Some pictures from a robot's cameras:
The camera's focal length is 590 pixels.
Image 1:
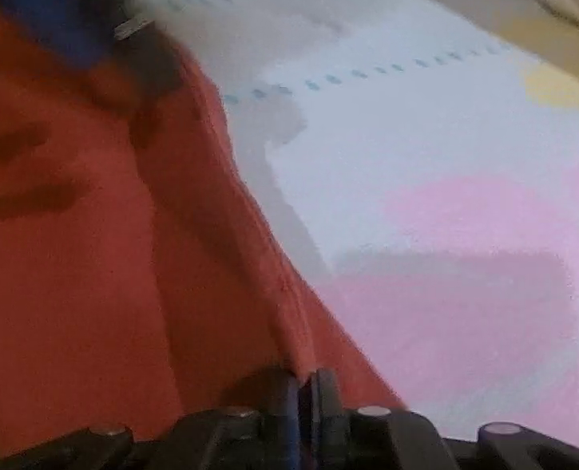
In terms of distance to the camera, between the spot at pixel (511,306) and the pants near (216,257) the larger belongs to the spot at pixel (511,306).
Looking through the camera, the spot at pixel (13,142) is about 24.0 cm away.
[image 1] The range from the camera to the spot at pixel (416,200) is 26.3 cm.
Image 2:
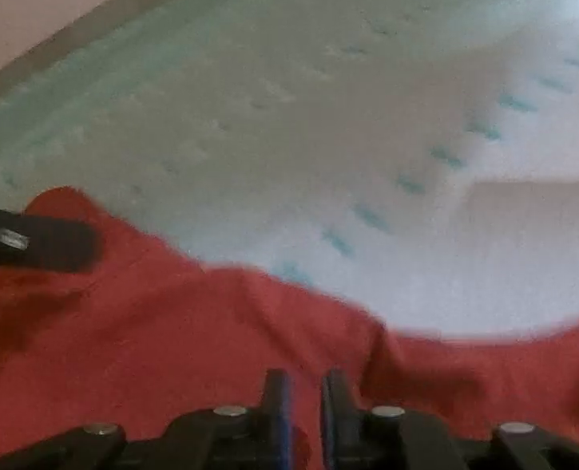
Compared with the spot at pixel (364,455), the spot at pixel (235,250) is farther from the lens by 19.4 cm.
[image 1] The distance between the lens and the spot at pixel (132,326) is 18.5 cm.
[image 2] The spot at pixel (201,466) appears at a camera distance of 7.8 cm.
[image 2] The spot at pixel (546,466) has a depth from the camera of 7.3 cm.
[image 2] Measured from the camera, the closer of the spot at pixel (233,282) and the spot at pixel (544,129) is the spot at pixel (233,282).
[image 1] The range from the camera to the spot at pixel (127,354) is 17.9 cm.
